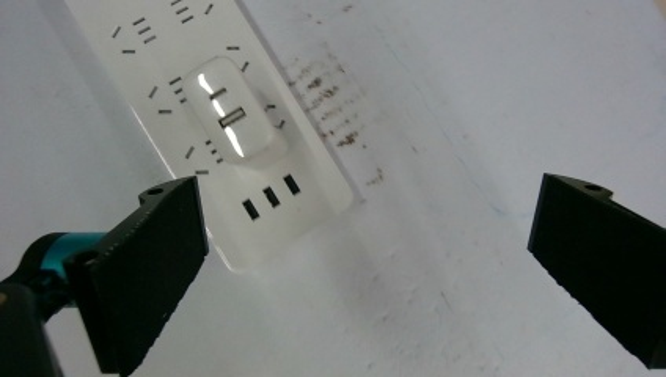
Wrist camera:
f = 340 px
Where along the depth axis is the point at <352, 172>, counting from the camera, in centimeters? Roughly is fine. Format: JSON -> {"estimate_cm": 23}
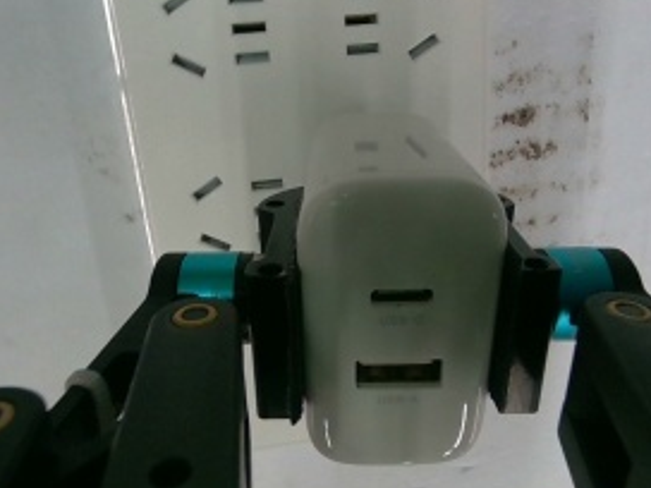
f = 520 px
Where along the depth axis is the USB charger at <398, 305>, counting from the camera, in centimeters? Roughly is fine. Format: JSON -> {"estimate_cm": 8}
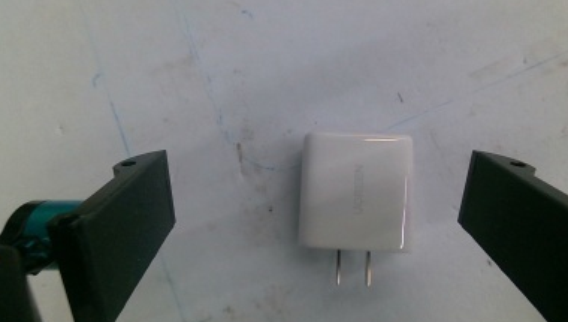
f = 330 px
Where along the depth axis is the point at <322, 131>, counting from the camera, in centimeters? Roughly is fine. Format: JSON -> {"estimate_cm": 17}
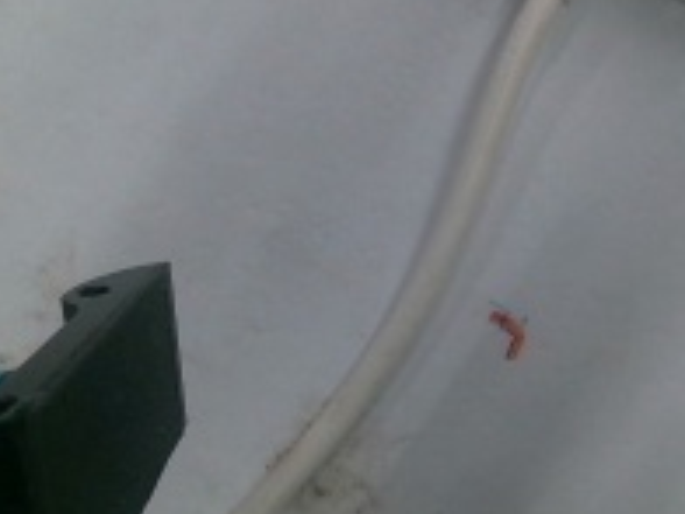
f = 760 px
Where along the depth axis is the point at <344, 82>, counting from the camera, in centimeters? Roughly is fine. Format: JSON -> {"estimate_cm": 18}
